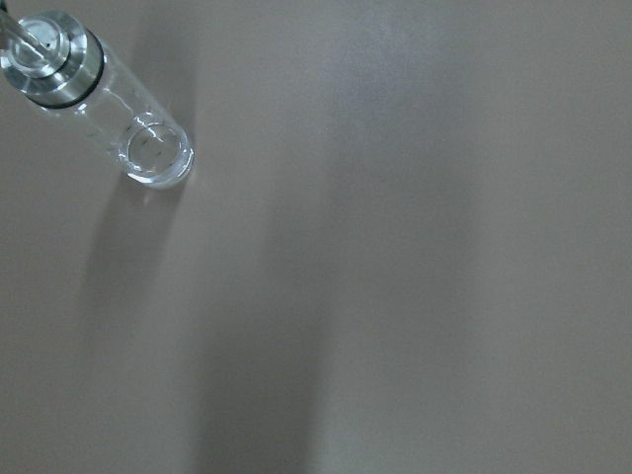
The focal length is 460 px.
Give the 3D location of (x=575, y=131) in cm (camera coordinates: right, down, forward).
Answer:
(22.4, -9.0, 39.5)

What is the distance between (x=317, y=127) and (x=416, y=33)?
127 mm

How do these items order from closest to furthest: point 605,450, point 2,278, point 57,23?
point 57,23, point 605,450, point 2,278

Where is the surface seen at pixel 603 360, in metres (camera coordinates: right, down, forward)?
(0.229, 0.100, 0.364)

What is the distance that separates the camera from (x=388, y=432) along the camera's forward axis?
1.192 feet

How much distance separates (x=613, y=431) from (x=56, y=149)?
1.732 feet

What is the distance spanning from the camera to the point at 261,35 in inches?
16.74

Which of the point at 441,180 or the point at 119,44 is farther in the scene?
the point at 119,44

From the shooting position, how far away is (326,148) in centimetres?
40.4

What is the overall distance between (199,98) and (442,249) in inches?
10.07

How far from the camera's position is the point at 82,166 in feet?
1.356

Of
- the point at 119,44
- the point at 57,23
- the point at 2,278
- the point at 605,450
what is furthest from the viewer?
the point at 119,44

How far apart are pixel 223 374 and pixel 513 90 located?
0.351 meters

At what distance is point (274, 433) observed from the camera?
14.47 inches

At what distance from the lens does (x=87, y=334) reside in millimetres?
388

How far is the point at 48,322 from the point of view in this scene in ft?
1.284

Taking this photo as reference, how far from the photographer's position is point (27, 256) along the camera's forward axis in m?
0.402

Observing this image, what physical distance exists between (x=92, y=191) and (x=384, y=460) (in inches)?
13.33

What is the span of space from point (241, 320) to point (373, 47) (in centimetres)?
27.1

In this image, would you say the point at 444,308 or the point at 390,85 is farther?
the point at 390,85

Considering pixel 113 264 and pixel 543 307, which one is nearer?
pixel 543 307

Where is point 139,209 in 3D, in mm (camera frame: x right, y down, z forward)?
(-157, -23, 404)

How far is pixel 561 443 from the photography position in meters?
0.356
